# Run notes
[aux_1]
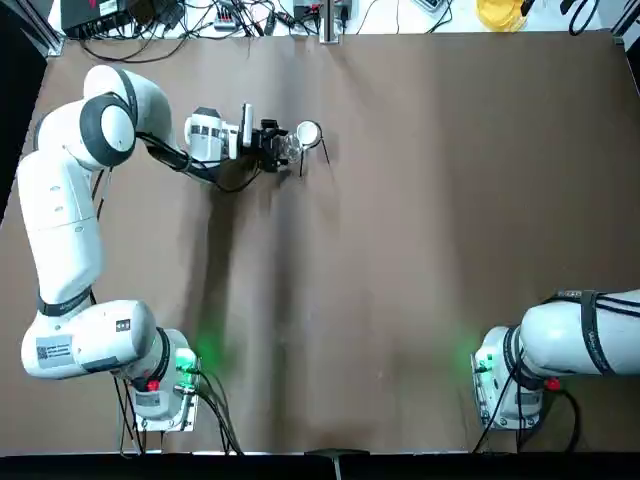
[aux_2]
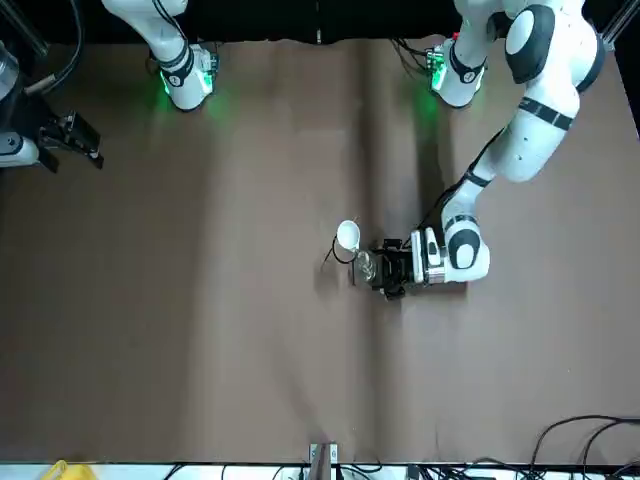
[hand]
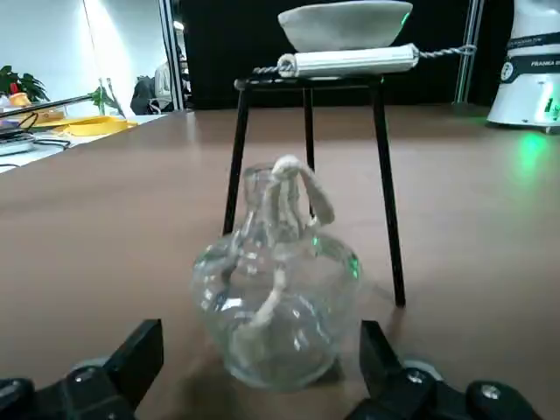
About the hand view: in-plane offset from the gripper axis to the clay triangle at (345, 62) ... 4 cm to the right / 12 cm up.
